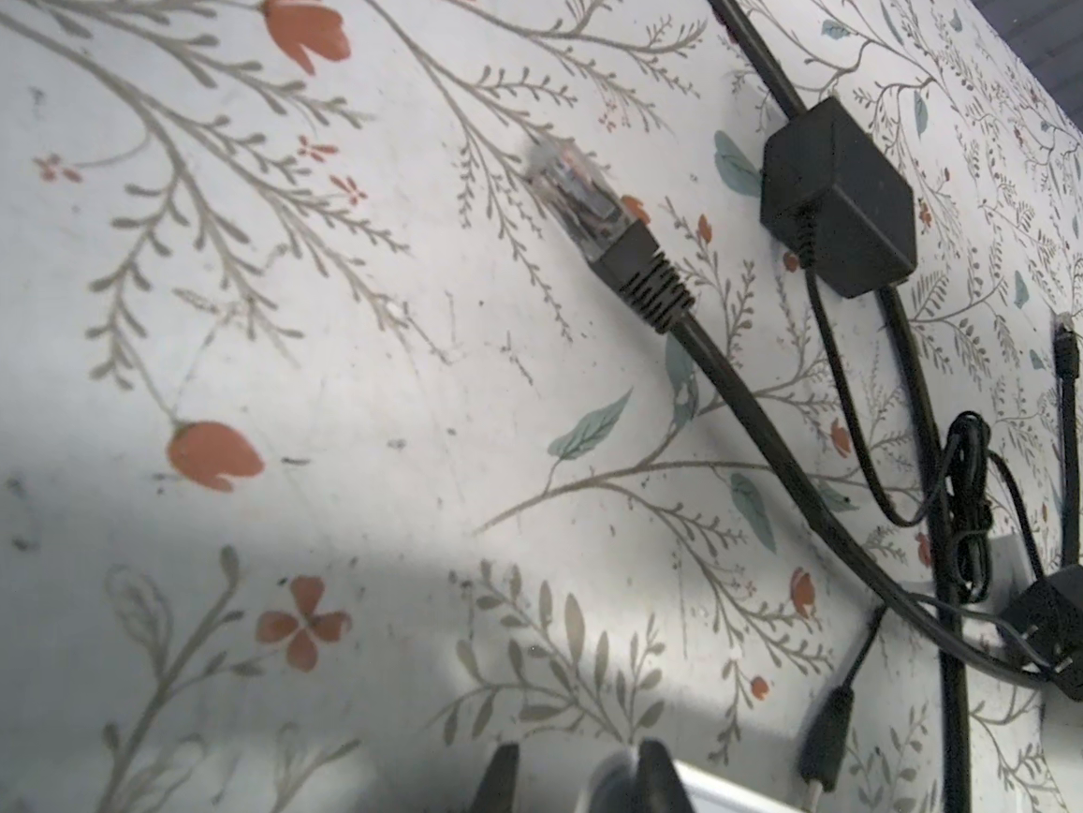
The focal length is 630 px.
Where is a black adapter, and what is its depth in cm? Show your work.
Position in the image: (836, 193)
Edges: (776, 133), (901, 279)
Span in the image = √((901 − 776)² + (279 − 133)²) = 192 px
Actual span ≈ 6.0 cm
Distance from the camera = focal length × actual span / span in the image = 630 × 6.0 / 192 = 19.7 cm
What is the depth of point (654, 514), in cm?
14.3
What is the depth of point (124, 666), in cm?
8.0
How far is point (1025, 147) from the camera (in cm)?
43.8
